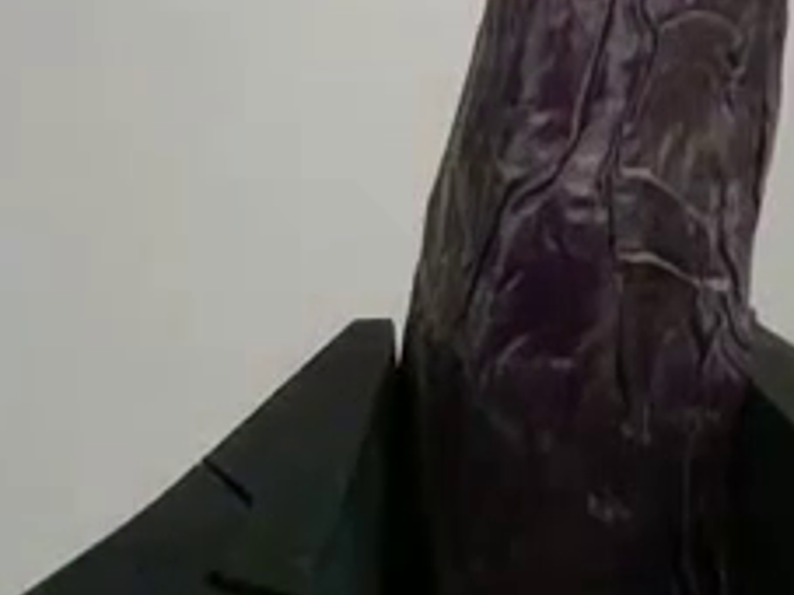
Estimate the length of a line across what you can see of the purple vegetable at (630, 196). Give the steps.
Physical size ≈ 2.4 cm
Edge pixels: (440, 179), (760, 208)
Size in the image = sqrt((760 - 440)^2 + (208 - 179)^2) = 321 px
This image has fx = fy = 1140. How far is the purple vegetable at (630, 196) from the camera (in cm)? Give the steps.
Distance = focal length * physical size / size in the image = 1140 * 2.4 / 321 = 8.5 cm
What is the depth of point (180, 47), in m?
0.364
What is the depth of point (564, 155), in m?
0.082
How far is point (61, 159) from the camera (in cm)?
35.1
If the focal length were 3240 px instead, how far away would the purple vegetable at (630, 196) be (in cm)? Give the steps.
Distance = focal length * physical size / size in the image = 3240 * 2.4 / 321 = 24.2 cm
